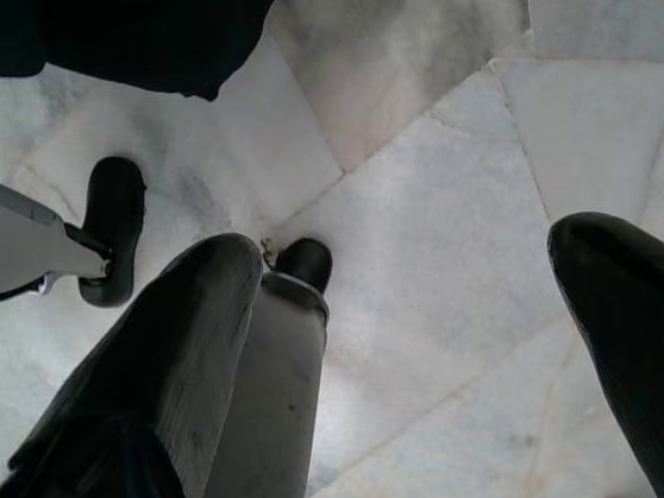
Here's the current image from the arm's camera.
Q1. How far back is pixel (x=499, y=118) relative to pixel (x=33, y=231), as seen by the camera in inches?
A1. 6.7

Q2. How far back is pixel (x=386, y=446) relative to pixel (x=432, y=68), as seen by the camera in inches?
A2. 3.5

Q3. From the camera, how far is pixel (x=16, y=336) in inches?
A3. 25.1

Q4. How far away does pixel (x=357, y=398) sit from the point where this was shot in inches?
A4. 25.7

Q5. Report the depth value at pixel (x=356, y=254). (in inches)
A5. 24.3

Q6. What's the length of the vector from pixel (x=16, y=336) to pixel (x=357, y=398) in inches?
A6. 18.1

